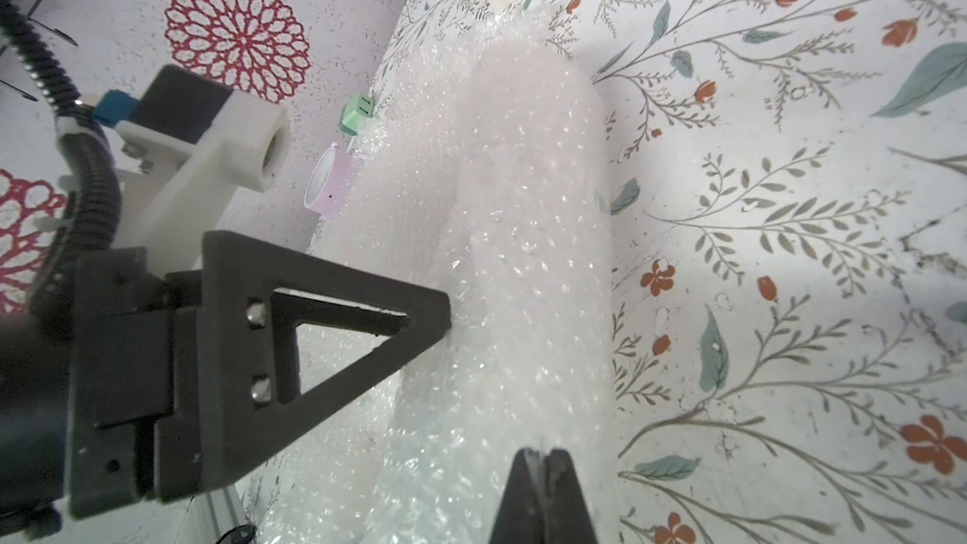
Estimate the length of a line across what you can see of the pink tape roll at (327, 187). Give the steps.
True span ≈ 8.2 cm
Edges: (318, 213), (341, 148)
Span in the image = √((341 − 318)² + (213 − 148)²) = 69 px
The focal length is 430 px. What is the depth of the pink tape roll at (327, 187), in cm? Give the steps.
Distance from the camera = focal length × true span ÷ span in the image = 430 × 8.2 ÷ 69 = 51.1 cm
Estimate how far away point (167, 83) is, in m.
0.162
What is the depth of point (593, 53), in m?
0.301
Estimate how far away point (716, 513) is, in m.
0.155
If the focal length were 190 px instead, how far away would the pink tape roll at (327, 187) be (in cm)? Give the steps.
Distance from the camera = focal length × true span ÷ span in the image = 190 × 8.2 ÷ 69 = 22.6 cm
